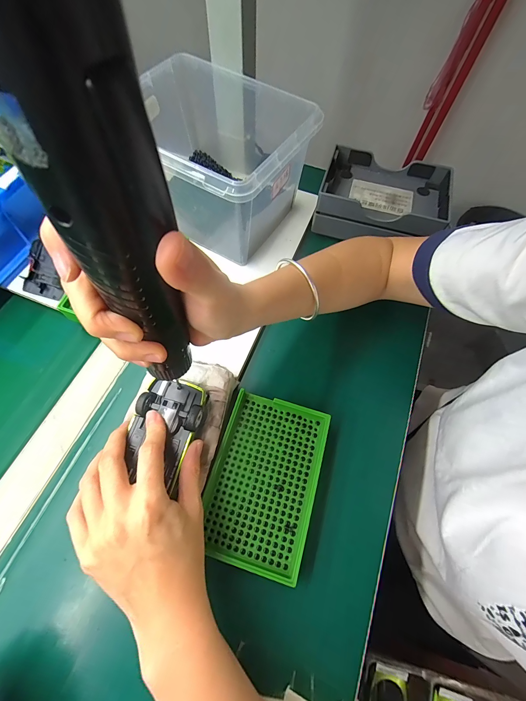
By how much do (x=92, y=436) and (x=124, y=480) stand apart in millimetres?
108

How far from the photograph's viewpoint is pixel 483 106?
70.6 cm

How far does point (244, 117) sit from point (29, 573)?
0.529 meters

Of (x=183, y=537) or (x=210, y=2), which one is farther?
(x=210, y=2)

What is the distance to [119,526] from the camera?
0.604 ft

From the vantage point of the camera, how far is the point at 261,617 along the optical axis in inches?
9.15

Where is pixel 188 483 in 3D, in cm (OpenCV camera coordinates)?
(-5.6, 10.0, 22.1)

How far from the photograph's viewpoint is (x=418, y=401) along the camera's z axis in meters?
0.454

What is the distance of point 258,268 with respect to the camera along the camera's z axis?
14.62 inches

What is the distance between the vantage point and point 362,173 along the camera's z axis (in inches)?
15.41

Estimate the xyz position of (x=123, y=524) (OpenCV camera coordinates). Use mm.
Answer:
(-88, 109, 185)

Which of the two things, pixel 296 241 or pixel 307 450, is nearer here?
pixel 307 450

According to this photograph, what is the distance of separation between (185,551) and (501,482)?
225mm

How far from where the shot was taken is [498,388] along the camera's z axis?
23.4 cm

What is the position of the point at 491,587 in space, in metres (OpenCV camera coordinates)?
(0.158, 0.164, 0.204)

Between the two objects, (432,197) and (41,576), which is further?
(432,197)

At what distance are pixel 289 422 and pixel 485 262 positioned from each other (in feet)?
0.661

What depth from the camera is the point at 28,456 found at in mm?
278

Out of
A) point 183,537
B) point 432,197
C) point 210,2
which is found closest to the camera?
point 183,537

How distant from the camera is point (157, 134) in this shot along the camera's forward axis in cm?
40.3

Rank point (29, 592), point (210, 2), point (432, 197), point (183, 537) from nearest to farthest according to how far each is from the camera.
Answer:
point (183, 537) < point (29, 592) < point (210, 2) < point (432, 197)

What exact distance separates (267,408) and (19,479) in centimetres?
23.5

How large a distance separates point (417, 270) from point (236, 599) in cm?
31.3
